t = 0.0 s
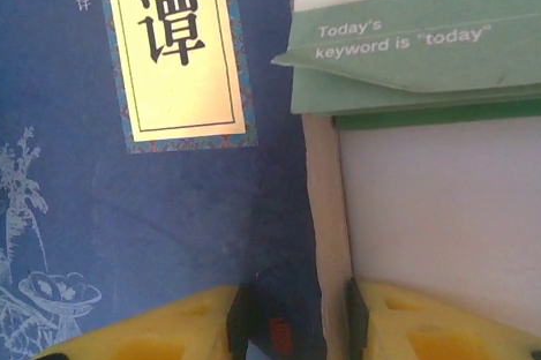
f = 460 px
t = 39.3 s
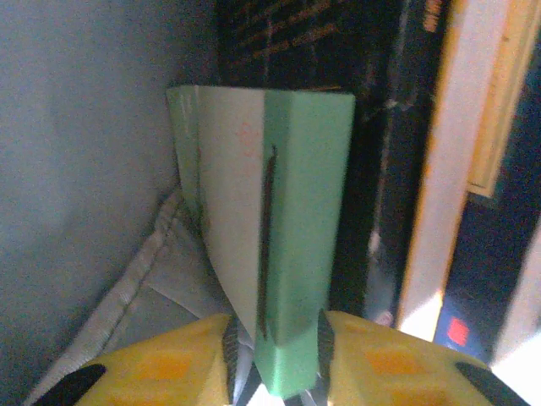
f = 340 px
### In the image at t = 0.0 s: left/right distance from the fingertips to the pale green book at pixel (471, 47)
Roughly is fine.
right by 26 millimetres

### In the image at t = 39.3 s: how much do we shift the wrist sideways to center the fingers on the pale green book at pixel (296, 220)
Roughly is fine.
right by 5 millimetres

